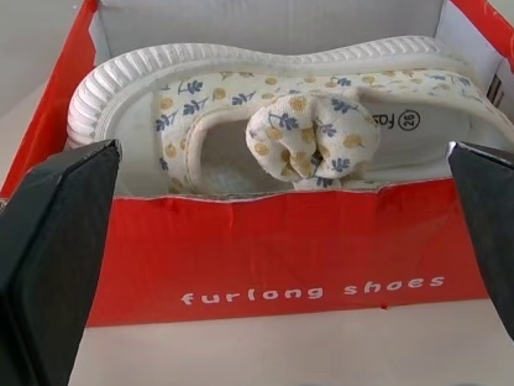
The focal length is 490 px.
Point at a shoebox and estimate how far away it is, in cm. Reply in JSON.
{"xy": [292, 253], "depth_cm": 16.4}
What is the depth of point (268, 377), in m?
0.172
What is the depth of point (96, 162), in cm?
9.0
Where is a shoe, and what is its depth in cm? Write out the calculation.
Pixel: (213, 120)
Edge pixels: (68, 123), (498, 110)
Apparent size = sqrt((498 - 68)^2 + (123 - 110)^2) = 430 px
Real size: about 16.0 cm
Depth = focal length * real size / apparent size = 490 * 16.0 / 430 = 18.2 cm
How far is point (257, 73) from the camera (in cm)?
20.5
